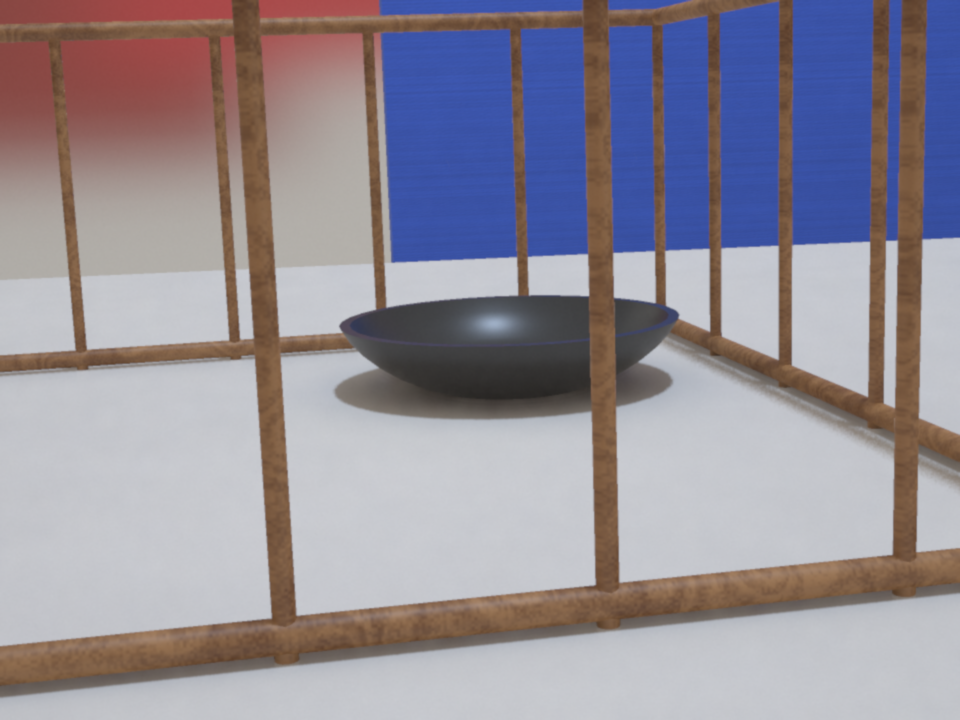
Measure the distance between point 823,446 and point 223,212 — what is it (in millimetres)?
217

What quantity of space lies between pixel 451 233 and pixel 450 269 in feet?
2.035

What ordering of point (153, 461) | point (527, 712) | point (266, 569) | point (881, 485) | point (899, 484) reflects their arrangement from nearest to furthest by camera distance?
point (527, 712) < point (899, 484) < point (266, 569) < point (881, 485) < point (153, 461)

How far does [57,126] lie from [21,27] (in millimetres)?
31

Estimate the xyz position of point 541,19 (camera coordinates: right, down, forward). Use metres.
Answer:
(0.020, -0.111, 0.457)

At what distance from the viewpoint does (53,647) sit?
0.195 meters

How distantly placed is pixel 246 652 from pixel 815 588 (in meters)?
0.086

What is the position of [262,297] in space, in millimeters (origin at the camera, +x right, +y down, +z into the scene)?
(-30, -9, 193)

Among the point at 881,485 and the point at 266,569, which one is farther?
the point at 881,485

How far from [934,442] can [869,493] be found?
0.103ft

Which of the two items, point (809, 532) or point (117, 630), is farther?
point (809, 532)

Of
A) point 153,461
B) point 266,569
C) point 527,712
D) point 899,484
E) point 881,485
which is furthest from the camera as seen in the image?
point 153,461

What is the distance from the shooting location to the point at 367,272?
694 mm

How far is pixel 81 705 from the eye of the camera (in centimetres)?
19.0

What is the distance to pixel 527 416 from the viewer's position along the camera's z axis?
358 mm

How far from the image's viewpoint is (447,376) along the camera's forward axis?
14.31 inches

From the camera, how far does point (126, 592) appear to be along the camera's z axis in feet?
0.772

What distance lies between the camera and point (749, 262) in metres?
0.677

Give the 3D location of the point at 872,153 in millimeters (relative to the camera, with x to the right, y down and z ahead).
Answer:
(89, -47, 321)

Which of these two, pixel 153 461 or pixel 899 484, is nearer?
pixel 899 484

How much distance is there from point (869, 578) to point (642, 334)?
155 millimetres

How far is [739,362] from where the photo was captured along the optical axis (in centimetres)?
41.0

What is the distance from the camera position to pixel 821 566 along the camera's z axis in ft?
0.712
